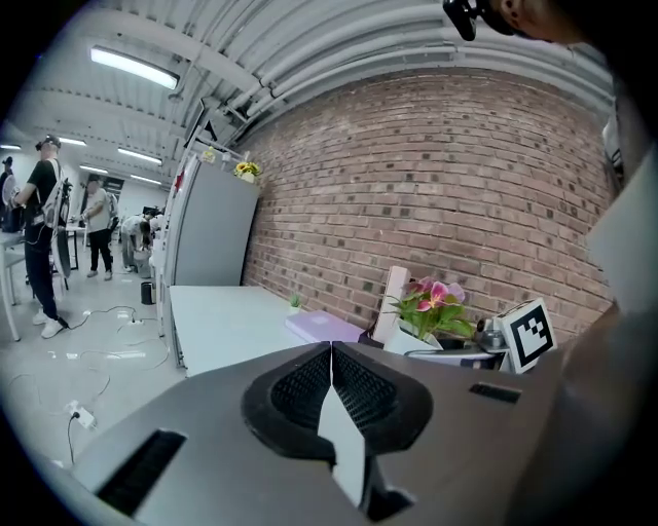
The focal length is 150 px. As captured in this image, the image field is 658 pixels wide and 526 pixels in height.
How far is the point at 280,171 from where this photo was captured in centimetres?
114.1

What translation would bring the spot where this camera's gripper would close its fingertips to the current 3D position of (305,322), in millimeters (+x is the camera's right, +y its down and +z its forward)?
(-103, 192, 503)

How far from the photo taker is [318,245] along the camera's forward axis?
86.0 cm

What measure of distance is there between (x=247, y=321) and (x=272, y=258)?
22.15 inches

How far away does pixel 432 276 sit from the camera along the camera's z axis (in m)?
0.55

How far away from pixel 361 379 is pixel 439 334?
63.2 cm

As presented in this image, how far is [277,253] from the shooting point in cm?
104.3

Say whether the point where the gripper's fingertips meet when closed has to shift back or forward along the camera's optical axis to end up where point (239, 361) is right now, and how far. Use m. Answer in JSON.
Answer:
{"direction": "forward", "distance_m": 0.241}

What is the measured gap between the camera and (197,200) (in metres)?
0.78

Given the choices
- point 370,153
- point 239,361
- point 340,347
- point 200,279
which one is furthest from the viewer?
point 200,279

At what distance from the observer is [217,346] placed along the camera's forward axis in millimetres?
372

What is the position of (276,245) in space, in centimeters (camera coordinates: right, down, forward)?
(-37.2, -12.6, 105.7)

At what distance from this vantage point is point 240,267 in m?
1.15

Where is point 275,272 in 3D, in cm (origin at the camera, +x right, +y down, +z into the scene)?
(-37.2, 6.9, 103.8)

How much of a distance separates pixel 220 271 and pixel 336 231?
2.945ft

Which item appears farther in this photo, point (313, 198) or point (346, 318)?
point (313, 198)

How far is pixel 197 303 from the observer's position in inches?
22.27

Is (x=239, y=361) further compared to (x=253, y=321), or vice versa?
(x=253, y=321)

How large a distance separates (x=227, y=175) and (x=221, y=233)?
1.383ft

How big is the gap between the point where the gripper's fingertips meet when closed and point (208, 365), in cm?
41.9

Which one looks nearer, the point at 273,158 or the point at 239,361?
the point at 239,361

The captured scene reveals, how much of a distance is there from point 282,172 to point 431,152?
104.8cm

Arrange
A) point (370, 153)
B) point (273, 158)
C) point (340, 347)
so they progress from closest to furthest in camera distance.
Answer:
point (340, 347) → point (370, 153) → point (273, 158)

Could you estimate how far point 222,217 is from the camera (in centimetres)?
94.7

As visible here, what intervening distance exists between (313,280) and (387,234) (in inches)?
18.09

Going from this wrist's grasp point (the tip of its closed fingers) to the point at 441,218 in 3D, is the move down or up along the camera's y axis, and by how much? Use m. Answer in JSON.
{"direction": "up", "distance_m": 0.235}

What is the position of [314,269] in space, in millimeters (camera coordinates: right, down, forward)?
(-82, 38, 860)
